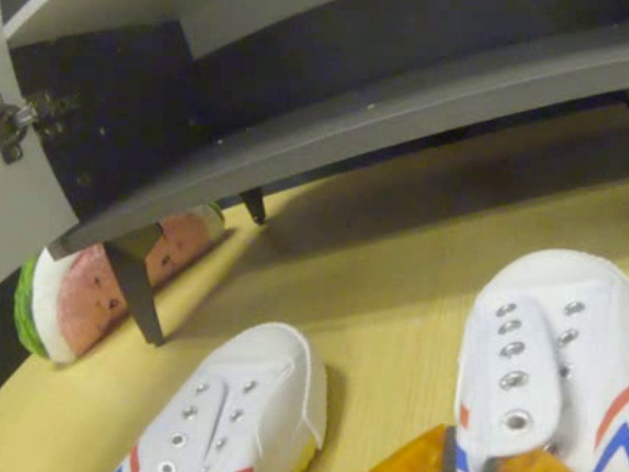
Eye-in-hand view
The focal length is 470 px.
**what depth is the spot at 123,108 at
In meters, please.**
0.421 m

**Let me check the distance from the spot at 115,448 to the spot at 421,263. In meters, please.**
0.285 m

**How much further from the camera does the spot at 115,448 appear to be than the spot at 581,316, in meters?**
0.141 m

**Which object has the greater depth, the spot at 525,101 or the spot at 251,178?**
the spot at 251,178

